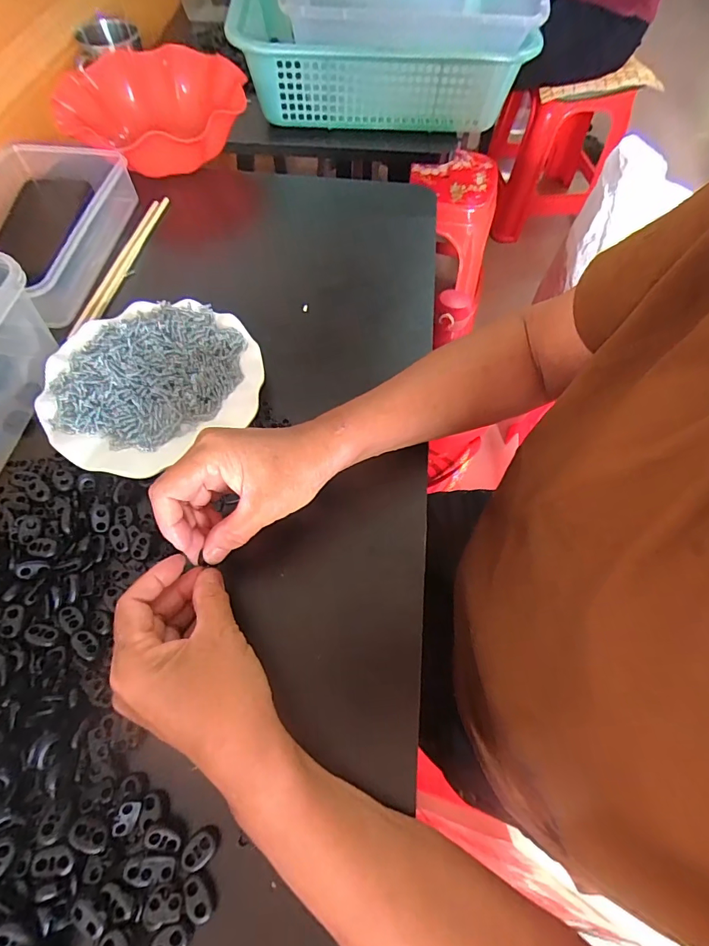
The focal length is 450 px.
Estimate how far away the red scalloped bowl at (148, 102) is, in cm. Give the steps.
Edge pixels: (51, 106), (246, 106)
Real size ≈ 24.9 cm
Size in the image = 246 - 51 = 195 px
Distance from the camera = focal length * real size / size in the image = 450 * 24.9 / 195 = 57.5 cm
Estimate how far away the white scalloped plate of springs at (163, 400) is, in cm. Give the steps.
Edge pixels: (36, 397), (259, 397)
Real size ≈ 19.9 cm
Size in the image = 259 - 36 = 223 px
Distance from the camera = focal length * real size / size in the image = 450 * 19.9 / 223 = 40.2 cm
